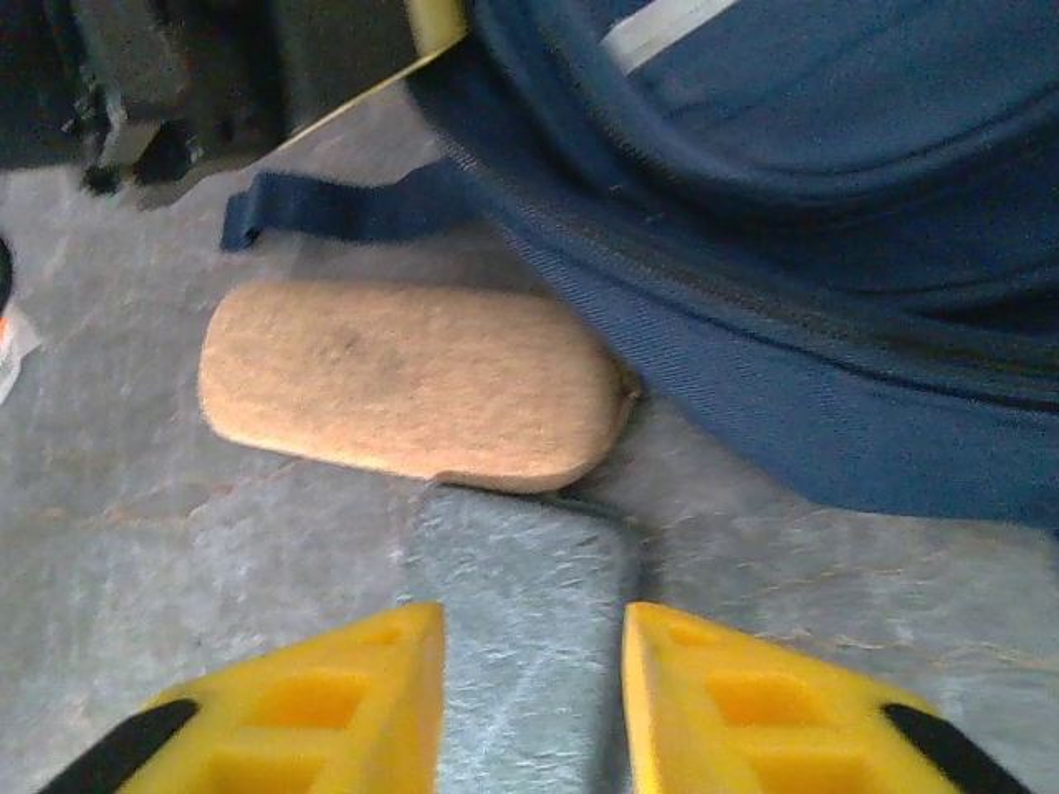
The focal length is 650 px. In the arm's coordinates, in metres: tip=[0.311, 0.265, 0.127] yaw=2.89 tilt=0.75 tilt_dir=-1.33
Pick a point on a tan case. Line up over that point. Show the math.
Tan case: pixel (469, 387)
Where the gripper would land: (686, 572)
Error right in the image ≈ -0.053 m
Error up in the image ≈ 0.053 m
Image right, in the arm's axes = (cos(yaw), sin(yaw)) = (cos(2.89), sin(2.89)) = (-0.969, 0.249)
Image up, in the arm's axes = (-sin(yaw), cos(yaw)) = (-0.249, -0.969)
Move = error right × image right + error up × image up = -0.053 × (-0.969, 0.249) + 0.053 × (-0.249, -0.969) = (0.038, -0.065) m
Target = tip + move = (0.311, 0.265) + (0.038, -0.065) = (0.349, 0.200) m
Length of the move = √(0.038² + (-0.065)²) = 0.075 m
Already lined up (within 0.02 m)? 0.075 ≥ 0.02, so no
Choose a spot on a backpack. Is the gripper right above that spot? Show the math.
Backpack: pixel (791, 202)
Where the gripper would land: (686, 572)
Error right in the image ≈ 0.038 m
Error up in the image ≈ 0.081 m
Image right, in the arm's axes = (cos(yaw), sin(yaw)) = (cos(2.89), sin(2.89)) = (-0.969, 0.249)
Image up, in the arm's axes = (-sin(yaw), cos(yaw)) = (-0.249, -0.969)
Move = error right × image right + error up × image up = 0.038 × (-0.969, 0.249) + 0.081 × (-0.249, -0.969) = (-0.057, -0.069) m
Target = tip + move = (0.311, 0.265) + (-0.057, -0.069) = (0.254, 0.196) m
Length of the move = √((-0.057)² + (-0.069)²) = 0.089 m
Lined up (within 0.02 m)? 0.089 ≥ 0.02, so no
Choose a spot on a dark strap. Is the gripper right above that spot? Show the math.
Dark strap: pixel (421, 205)
Where the gripper would land: (686, 572)
Error right in the image ≈ -0.094 m
Error up in the image ≈ 0.134 m
Image right, in the arm's axes = (cos(yaw), sin(yaw)) = (cos(2.89), sin(2.89)) = (-0.969, 0.249)
Image up, in the arm's axes = (-sin(yaw), cos(yaw)) = (-0.249, -0.969)
Move = error right × image right + error up × image up = -0.094 × (-0.969, 0.249) + 0.134 × (-0.249, -0.969) = (0.058, -0.153) m
Target = tip + move = (0.311, 0.265) + (0.058, -0.153) = (0.369, 0.112) m
Length of the move = √(0.058² + (-0.153)²) = 0.164 m
Lined up (within 0.02 m)? 0.164 ≥ 0.02, so no
